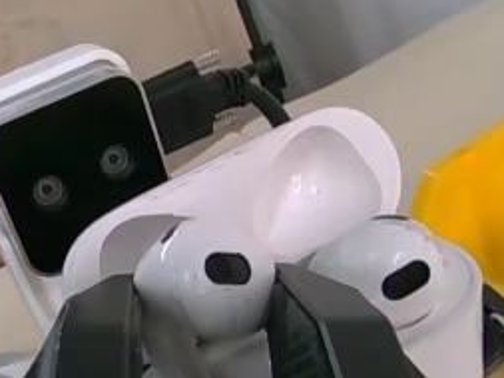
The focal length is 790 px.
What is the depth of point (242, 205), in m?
0.164
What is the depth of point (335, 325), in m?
0.077
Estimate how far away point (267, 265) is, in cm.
9.4
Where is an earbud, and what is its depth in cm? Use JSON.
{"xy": [206, 277], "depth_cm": 9.4}
